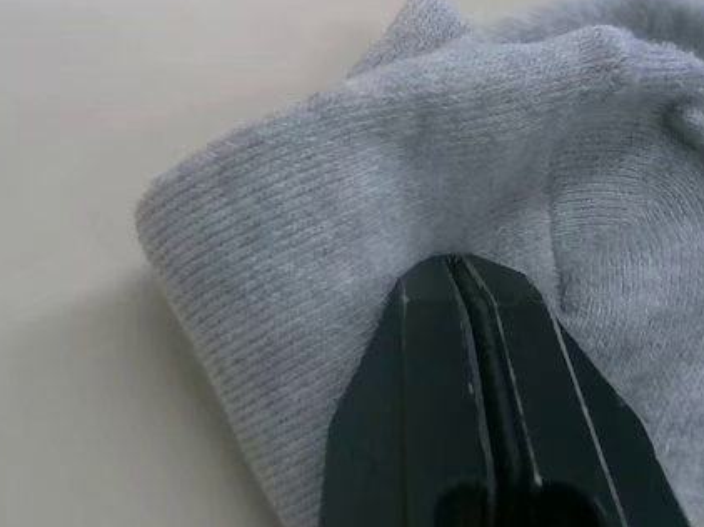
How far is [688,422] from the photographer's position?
88mm

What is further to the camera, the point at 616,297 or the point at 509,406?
the point at 616,297

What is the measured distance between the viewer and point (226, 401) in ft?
0.265

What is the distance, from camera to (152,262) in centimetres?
8.1

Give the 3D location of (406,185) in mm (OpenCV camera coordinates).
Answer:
(7, -10, 87)

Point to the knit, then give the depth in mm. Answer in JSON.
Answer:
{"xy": [514, 157], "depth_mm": 92}

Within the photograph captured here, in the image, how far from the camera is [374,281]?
8.3 cm

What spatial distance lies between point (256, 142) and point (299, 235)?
0.040ft

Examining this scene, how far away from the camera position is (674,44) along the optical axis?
0.104 metres

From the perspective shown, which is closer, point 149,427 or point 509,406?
point 509,406

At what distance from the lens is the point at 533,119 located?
0.294 feet

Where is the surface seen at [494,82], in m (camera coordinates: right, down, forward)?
(0.019, -0.024, 0.087)

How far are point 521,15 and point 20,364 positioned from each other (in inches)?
3.58

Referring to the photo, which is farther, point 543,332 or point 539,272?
point 539,272

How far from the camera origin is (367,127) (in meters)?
0.083

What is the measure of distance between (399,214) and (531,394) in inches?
1.23

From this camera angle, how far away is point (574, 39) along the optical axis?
9.2 centimetres
